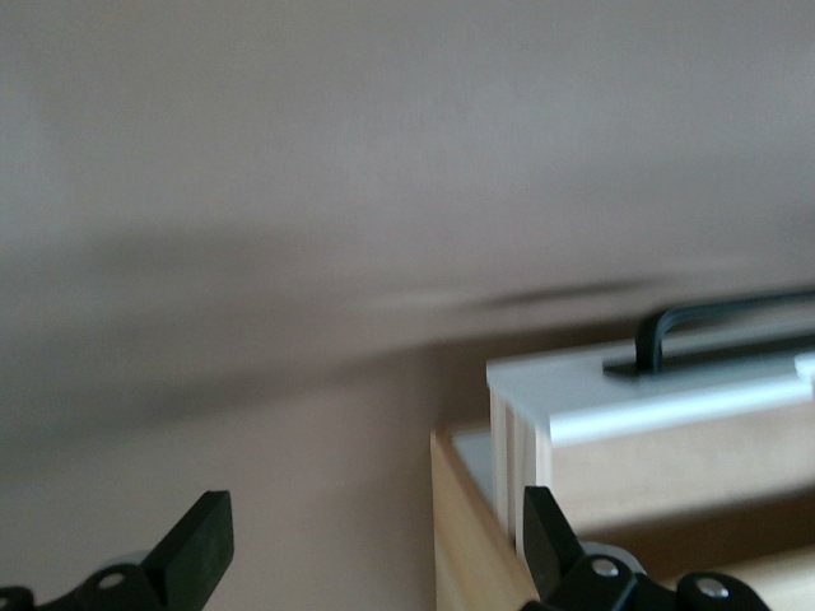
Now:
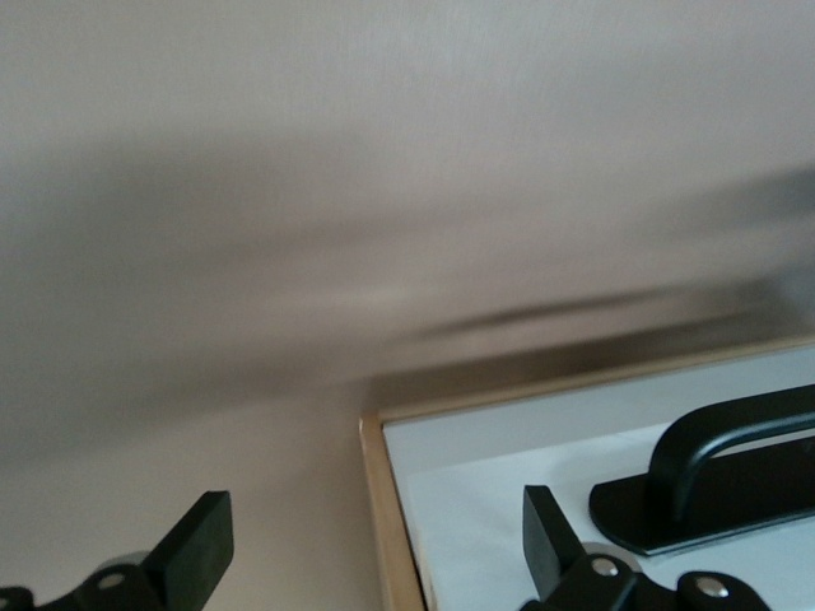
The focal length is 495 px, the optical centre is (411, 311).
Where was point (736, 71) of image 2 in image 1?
[683, 197]
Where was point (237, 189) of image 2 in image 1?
[365, 265]
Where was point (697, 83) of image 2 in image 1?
[658, 204]
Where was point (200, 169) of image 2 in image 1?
[344, 253]
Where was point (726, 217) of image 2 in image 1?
[685, 291]
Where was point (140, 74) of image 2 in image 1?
[317, 195]
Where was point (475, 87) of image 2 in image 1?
[517, 205]
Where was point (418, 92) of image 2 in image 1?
[482, 208]
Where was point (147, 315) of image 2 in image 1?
[295, 348]
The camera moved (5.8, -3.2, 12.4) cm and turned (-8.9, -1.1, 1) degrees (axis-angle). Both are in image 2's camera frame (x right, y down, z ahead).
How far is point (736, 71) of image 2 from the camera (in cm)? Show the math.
In image 1: (683, 197)
Lens distortion: small
Corrected for the turn = (683, 197) rotated by (8.9, 1.1, -1) degrees = (707, 105)
Parallax in y = 105 - 71 = 34 px
Pixels from centre = 105 - 311 = -206 px
Depth = (focal length × move down - pixels from centre × move ahead) / parallax = (495 × (-3.2) - (-206) × 12.4) / 34 = (-1584 - (-2554.4)) / 34 = 970.4 / 34 = 28.5 cm
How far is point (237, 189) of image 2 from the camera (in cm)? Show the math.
In image 1: (365, 265)
Lens distortion: small
Corrected for the turn = (365, 265) rotated by (8.9, 1.1, -1) degrees = (372, 187)
Parallax in x = 372 - 237 = 135 px
Pixels from centre = 372 - 411 = -39 px
Depth = (focal length × move right - pixels from centre × move ahead) / parallax = (495 × 5.8 - (-39) × 12.4) / 135 = (2871 - (-483.6)) / 135 = 3354.6 / 135 = 24.8 cm
